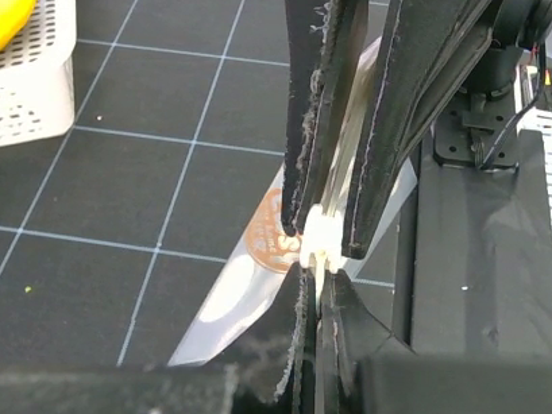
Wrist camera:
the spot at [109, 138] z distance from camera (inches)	18
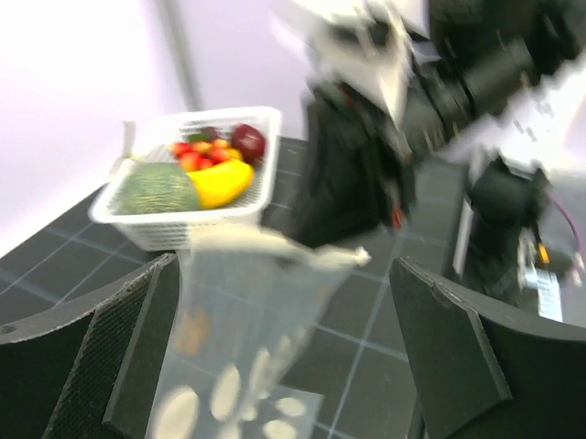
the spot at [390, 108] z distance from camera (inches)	7
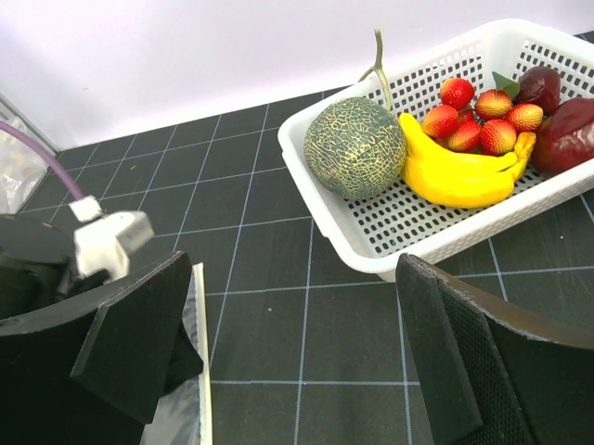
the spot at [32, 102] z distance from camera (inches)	31
